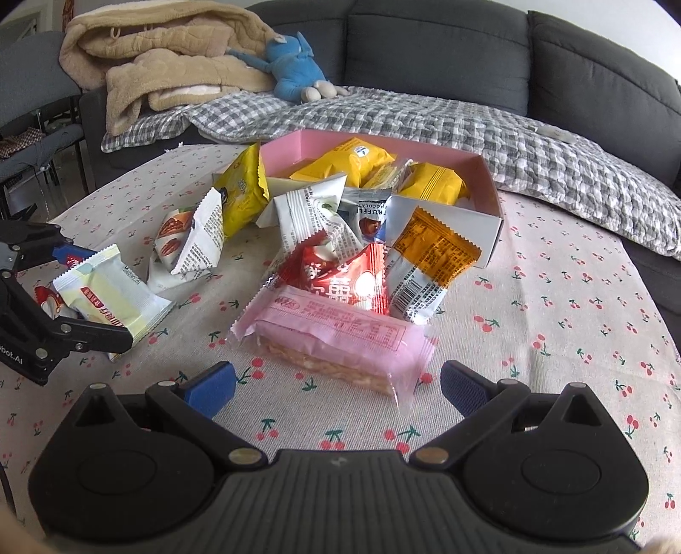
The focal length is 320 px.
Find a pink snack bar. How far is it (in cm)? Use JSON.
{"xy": [365, 349], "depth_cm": 14.1}
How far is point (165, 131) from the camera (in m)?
0.579
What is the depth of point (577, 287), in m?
0.222
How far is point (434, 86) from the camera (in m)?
0.723
